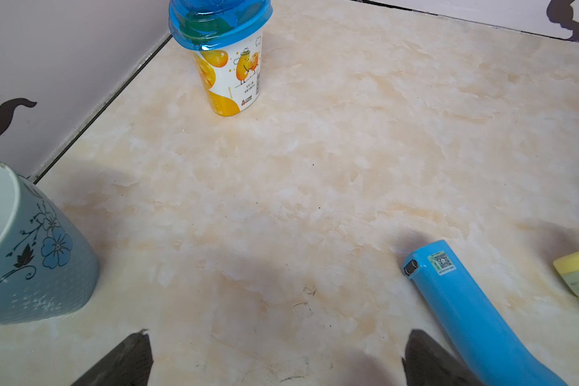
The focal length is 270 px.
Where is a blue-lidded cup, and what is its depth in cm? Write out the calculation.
Location: (220, 9)
Edges: (170, 31), (260, 47)
Apparent span = sqrt((260 - 170)^2 + (47 - 31)^2) = 91 px
Actual span ≈ 8.3 cm
Distance = focal length * actual span / apparent span = 270 * 8.3 / 91 = 24.6 cm
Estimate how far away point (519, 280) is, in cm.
22.3
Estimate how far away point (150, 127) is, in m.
0.309
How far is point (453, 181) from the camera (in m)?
0.271
